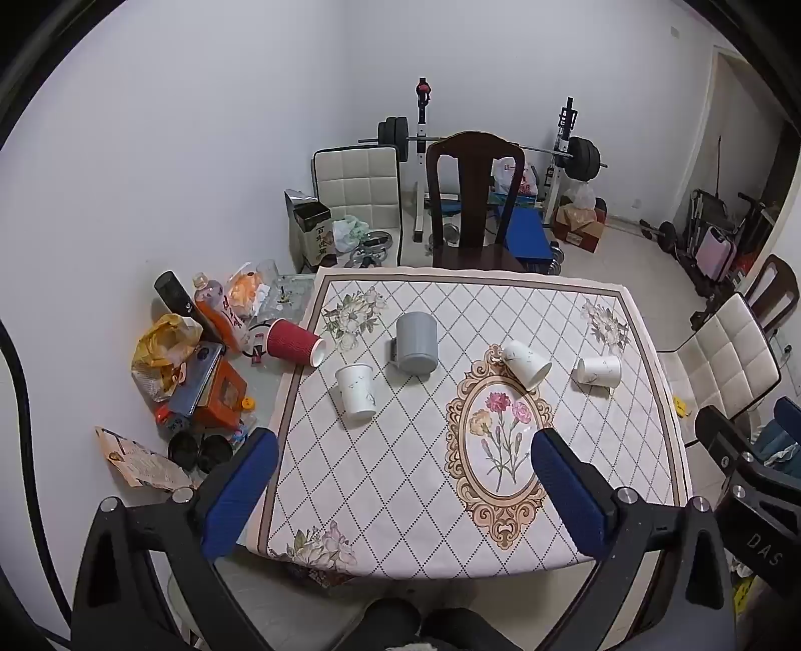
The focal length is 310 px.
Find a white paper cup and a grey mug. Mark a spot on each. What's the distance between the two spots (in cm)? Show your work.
White paper cup: pixel (355, 391), depth ≈ 54.2 cm
Grey mug: pixel (415, 343), depth ≈ 57.7 cm
Gap across the image ≈ 13.7 cm
Depth gap = 57.7 - 54.2 = 3.5 cm
Distance = sqrt(gap across the image^2 + depth gap^2) = sqrt(13.7^2 + 3.5^2) = 14.1 cm
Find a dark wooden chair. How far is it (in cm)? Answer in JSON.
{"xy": [473, 200], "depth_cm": 123.1}
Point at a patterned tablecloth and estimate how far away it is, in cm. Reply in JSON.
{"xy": [575, 311], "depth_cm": 70.9}
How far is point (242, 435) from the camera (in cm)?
54.5
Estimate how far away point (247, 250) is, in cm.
86.5
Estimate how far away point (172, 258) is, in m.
0.541
